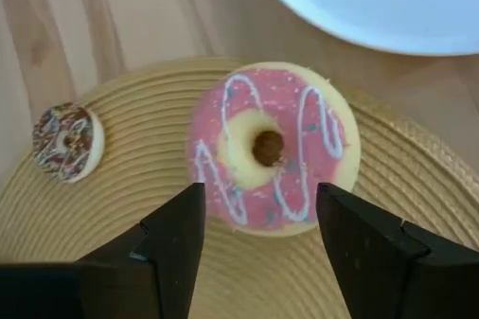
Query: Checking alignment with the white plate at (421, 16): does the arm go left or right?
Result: right
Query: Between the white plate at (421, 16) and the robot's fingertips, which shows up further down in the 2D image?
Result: the robot's fingertips
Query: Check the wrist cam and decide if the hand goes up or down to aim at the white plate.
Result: up
